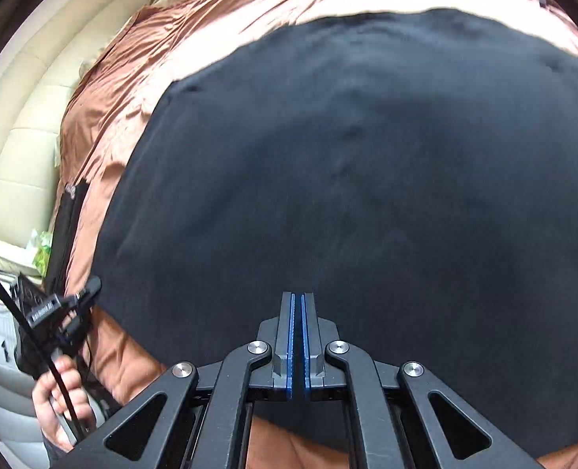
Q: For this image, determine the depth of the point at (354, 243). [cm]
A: 15.4 centimeters
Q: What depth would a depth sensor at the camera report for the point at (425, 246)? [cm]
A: 13.4 centimeters
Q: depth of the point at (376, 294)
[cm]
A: 13.7 centimeters
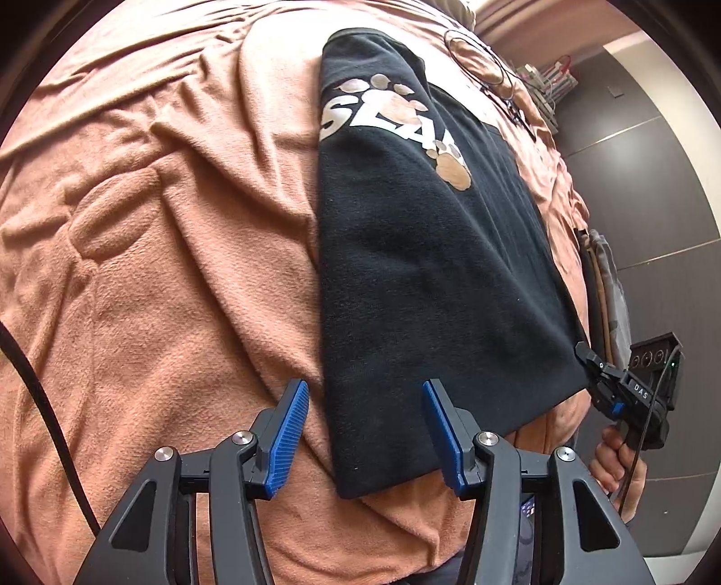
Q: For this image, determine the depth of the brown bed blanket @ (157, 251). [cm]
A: 10.1 centimeters
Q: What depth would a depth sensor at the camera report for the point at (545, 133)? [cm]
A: 49.7 centimeters
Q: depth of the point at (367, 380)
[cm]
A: 12.5 centimeters
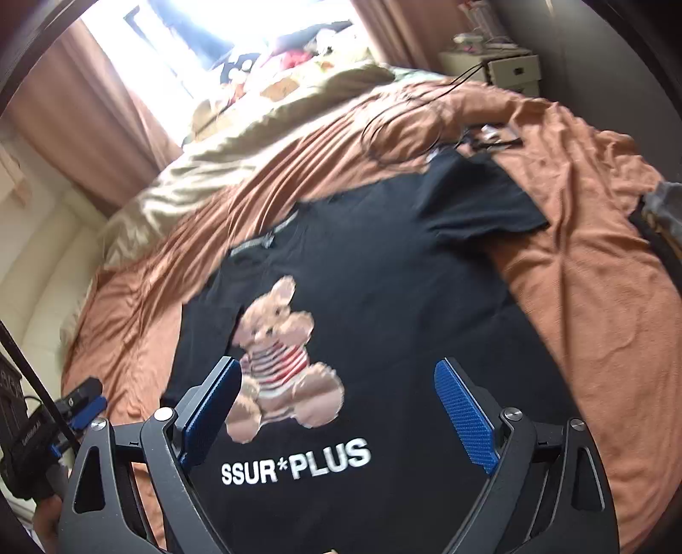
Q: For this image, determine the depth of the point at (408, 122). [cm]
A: 44.1 centimeters
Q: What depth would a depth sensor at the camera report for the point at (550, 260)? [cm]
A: 22.2 centimeters
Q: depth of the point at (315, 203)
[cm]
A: 45.4 centimeters
